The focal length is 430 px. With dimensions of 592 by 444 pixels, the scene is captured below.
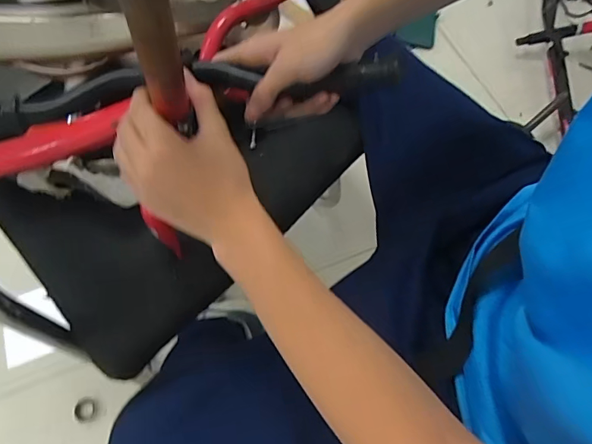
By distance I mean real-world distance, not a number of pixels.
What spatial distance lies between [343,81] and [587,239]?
0.22 m

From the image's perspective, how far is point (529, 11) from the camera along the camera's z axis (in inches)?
49.57

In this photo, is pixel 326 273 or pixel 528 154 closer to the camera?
pixel 528 154

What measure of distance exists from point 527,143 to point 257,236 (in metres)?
0.45

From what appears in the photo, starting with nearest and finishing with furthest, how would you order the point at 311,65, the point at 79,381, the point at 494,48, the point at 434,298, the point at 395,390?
the point at 395,390 < the point at 311,65 < the point at 434,298 < the point at 79,381 < the point at 494,48

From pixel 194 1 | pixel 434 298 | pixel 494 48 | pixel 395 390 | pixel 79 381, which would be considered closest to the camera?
pixel 395 390

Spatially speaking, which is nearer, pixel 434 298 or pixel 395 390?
pixel 395 390

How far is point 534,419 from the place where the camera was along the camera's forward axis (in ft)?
1.04

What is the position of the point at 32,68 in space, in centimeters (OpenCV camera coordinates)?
(-32.7, -19.0, 50.4)

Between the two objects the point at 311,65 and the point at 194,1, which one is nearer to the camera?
the point at 311,65

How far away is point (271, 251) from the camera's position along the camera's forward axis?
1.112ft

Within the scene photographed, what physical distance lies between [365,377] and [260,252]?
0.12 meters

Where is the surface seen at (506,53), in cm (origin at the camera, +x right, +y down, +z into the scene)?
(62.2, -50.4, 130.2)

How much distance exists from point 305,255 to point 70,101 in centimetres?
72.3

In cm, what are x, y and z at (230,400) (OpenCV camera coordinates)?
(-7.1, 18.9, 47.3)

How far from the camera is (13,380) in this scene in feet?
2.90

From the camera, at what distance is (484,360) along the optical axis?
414 millimetres

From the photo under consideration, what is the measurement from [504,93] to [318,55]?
1203 mm

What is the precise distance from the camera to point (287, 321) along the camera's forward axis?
330mm

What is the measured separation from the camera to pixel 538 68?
1340 mm

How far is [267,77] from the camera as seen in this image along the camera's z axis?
14.29 inches

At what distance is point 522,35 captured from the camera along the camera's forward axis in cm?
127.8

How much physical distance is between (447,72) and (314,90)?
1.07 metres
